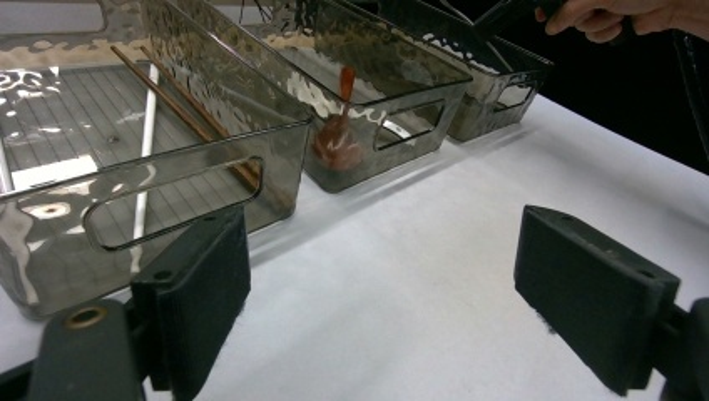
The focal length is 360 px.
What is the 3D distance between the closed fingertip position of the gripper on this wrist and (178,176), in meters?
0.105

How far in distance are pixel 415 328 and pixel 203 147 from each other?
14.8cm

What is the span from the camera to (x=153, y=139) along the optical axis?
27.5 cm

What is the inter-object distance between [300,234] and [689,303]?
0.299 meters

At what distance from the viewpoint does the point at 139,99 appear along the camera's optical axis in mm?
313

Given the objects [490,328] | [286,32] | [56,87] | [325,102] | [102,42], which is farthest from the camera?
[286,32]

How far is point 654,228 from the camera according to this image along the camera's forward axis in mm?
347

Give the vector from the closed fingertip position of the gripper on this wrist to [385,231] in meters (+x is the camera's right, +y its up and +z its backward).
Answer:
(0.013, -0.015, -0.149)

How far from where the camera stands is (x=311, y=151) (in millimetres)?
273

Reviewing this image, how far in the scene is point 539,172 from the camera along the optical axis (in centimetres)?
37.9

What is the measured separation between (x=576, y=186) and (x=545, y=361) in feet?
0.754

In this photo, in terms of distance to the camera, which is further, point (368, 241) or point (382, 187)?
point (382, 187)

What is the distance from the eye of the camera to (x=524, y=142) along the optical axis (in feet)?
1.387

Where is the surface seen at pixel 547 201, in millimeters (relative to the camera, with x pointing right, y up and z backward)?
(182, 0, -340)

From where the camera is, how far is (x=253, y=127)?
0.256m

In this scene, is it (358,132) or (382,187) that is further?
(382,187)

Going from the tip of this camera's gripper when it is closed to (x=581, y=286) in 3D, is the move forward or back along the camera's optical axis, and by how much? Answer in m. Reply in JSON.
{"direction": "back", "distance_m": 0.035}

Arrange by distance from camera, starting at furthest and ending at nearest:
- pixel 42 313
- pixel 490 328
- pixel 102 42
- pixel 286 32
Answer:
pixel 286 32
pixel 102 42
pixel 490 328
pixel 42 313

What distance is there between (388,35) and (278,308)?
0.301 m

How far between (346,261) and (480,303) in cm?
9.0

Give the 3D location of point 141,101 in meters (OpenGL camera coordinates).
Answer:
(-0.184, 0.087, -0.312)

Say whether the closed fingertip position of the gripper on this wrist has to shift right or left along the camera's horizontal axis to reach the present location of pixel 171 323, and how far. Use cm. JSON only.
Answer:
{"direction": "left", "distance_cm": 4.2}

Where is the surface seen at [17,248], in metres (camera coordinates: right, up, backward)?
(-0.128, -0.018, -0.136)

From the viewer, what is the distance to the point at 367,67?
414 mm

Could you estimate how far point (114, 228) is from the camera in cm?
21.0

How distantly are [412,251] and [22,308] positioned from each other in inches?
8.23

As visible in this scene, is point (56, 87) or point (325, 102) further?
point (56, 87)
